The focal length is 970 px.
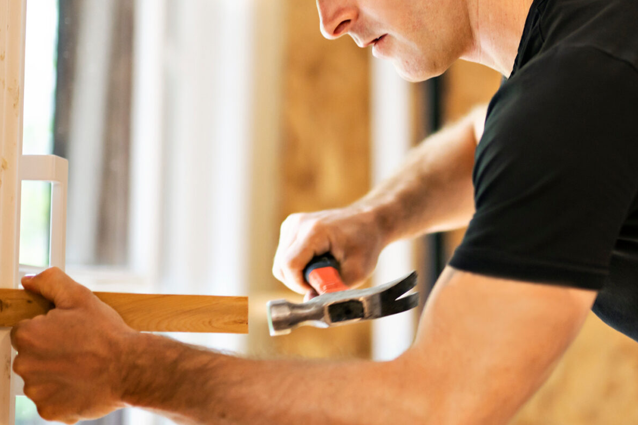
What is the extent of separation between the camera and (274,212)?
3.32m

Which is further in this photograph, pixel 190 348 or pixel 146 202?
pixel 146 202

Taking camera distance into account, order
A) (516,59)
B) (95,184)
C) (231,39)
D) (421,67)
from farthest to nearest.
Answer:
1. (231,39)
2. (95,184)
3. (421,67)
4. (516,59)

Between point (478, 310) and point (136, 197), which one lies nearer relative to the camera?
point (478, 310)

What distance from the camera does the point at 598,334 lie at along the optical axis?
3.21 meters

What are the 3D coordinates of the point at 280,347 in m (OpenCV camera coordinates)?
(-0.12, 0.43, 3.18)

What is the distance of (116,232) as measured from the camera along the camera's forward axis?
1951mm

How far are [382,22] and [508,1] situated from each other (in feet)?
0.53

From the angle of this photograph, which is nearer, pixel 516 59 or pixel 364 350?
pixel 516 59

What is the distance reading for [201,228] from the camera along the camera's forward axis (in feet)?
8.88

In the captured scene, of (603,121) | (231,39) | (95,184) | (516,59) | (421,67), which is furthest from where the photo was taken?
(231,39)

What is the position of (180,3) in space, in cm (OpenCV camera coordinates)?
(-36, -55, 256)

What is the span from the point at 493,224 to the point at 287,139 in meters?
2.59

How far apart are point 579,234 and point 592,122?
95 mm

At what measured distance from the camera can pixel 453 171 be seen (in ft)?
4.89

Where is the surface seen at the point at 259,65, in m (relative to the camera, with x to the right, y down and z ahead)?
(-0.18, -0.46, 3.06)

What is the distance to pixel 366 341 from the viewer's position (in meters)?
3.24

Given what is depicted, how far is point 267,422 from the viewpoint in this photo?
844 millimetres

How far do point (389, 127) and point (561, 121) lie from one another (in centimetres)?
243

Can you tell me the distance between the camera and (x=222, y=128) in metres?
2.88

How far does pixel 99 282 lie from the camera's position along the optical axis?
169 cm

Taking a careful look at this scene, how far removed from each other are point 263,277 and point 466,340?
236 centimetres

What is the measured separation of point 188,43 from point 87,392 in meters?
1.80
